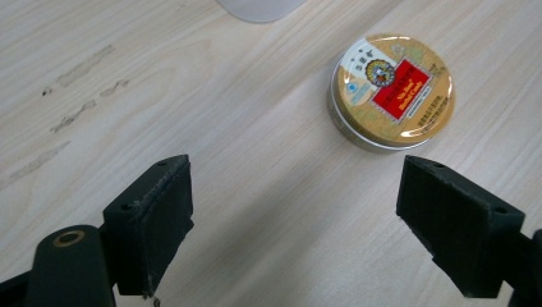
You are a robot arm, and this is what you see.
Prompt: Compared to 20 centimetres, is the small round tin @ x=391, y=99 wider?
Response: No.

